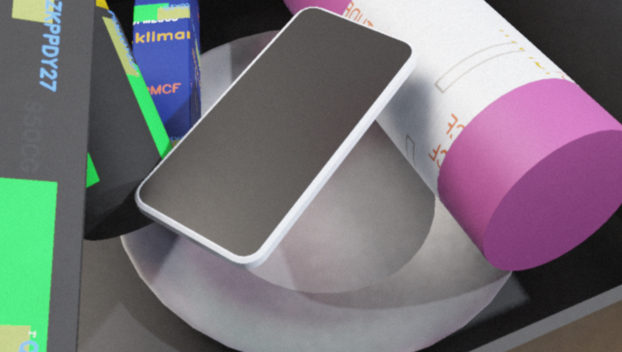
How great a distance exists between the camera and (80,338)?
1.430ft

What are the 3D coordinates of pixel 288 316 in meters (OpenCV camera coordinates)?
(-0.012, 0.076, 0.437)

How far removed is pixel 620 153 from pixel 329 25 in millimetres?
150

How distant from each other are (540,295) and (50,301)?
0.28 metres

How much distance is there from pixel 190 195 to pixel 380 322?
0.14 m

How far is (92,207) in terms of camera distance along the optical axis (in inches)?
14.07

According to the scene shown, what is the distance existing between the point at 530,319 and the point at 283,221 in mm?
190

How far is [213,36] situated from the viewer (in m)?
0.58

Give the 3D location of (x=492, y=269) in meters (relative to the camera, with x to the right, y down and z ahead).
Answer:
(0.101, 0.052, 0.449)

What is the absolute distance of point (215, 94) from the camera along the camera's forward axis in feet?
1.73

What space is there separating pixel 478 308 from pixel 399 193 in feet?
0.31

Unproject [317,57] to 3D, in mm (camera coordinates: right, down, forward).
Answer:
(3, -57, 388)

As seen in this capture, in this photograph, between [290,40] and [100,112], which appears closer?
[100,112]

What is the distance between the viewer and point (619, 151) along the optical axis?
369mm

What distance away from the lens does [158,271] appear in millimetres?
439

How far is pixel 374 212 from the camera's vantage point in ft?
1.60

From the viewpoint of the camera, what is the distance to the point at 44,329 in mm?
299

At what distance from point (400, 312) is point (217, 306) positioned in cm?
9.9

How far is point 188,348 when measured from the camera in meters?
0.43
